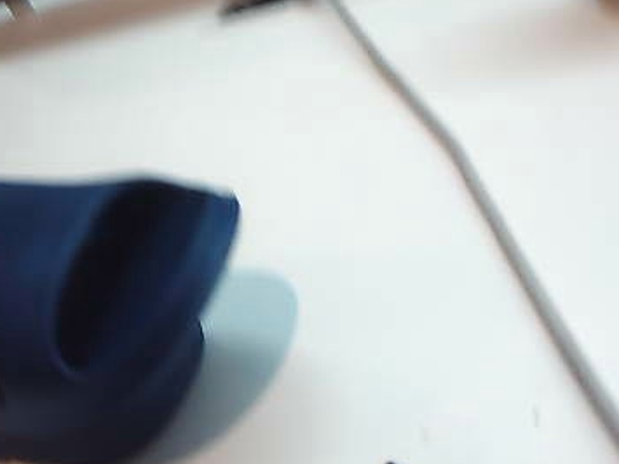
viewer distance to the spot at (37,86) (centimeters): 72.7
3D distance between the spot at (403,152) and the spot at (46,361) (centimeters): 22.3
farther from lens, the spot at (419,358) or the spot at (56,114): spot at (56,114)
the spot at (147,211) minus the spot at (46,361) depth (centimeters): 4.7
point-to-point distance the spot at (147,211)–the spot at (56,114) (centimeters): 35.5
